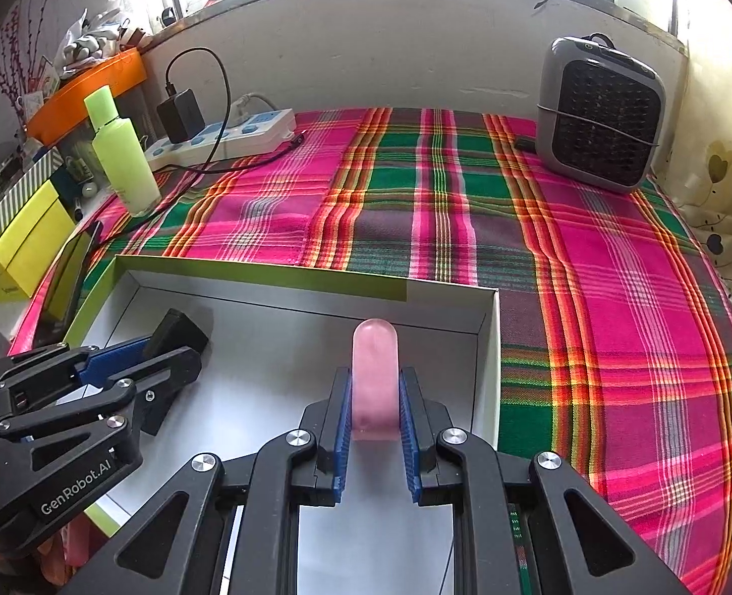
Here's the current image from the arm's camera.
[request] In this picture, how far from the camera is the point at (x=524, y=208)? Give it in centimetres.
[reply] approximately 20.1 centimetres
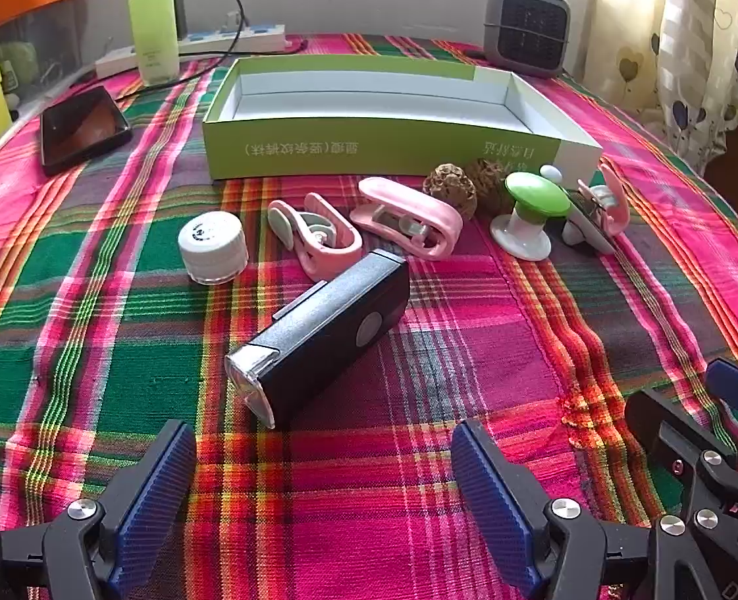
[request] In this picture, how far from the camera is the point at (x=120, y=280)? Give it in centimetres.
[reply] approximately 15.3 centimetres
